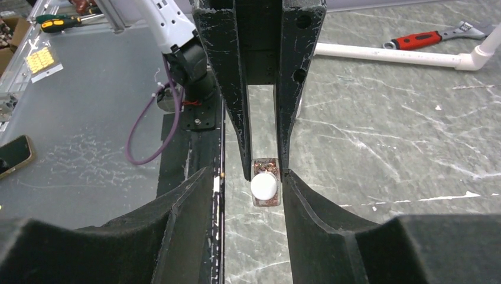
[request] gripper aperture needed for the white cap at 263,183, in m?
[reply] 0.015 m wide.
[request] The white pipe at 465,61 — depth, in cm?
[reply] Roughly 53.0 cm.
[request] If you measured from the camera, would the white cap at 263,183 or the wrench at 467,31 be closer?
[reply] The white cap is closest.
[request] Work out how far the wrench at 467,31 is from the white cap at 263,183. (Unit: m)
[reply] Straight line: 0.715 m.
